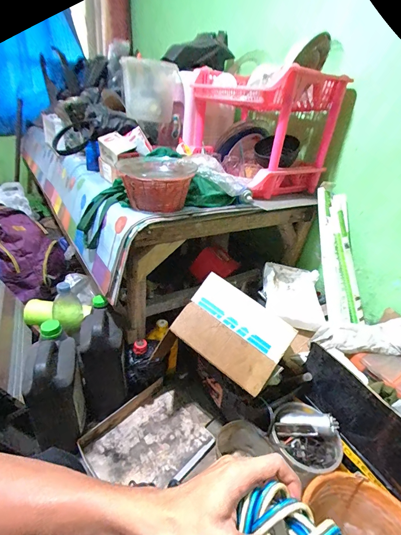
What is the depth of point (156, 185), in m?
0.712
